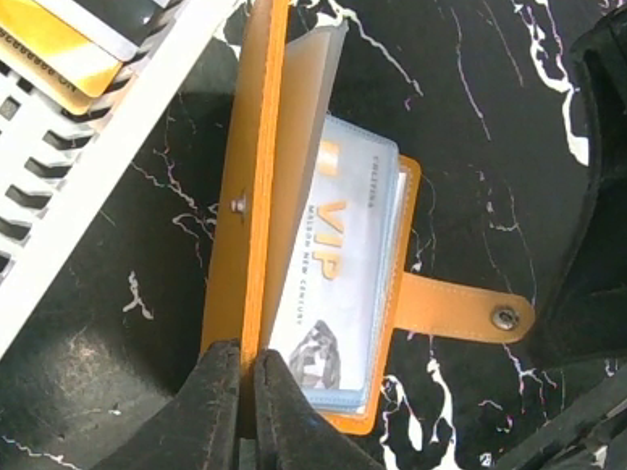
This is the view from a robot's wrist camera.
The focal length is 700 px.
camera distance point [545, 383] minus point [395, 113] (millimeters) = 49
point [409, 297] camera range (millimeters) = 271
farther of point [214, 172] and point [273, 391] = point [214, 172]
point [122, 194] distance to camera (millimeters) = 212
measured depth of point [44, 433] (millimeters) = 199
